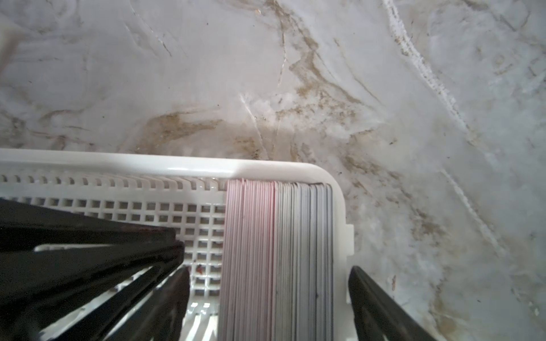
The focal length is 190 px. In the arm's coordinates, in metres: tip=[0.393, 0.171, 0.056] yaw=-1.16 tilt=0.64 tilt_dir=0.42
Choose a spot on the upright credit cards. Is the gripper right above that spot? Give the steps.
Upright credit cards: pixel (250, 250)
Where the gripper would land: (270, 278)
Gap right in the image ≈ -0.008 m
Gap up in the image ≈ 0.017 m
Image right, in the arm's axes = (cos(yaw), sin(yaw)) = (cos(-1.16), sin(-1.16)) = (0.399, -0.917)
Image up, in the arm's axes = (-sin(yaw), cos(yaw)) = (0.917, 0.399)
Move = gap right · image right + gap up · image up = -0.008 · (0.399, -0.917) + 0.017 · (0.917, 0.399) = (0.012, 0.014) m
Target = tip + move = (0.393, 0.171) + (0.012, 0.014) = (0.405, 0.185) m
Length of the move = √(0.012² + 0.014²) = 0.018 m
Lined up (within 0.02 m)? 0.018 < 0.02, so yes
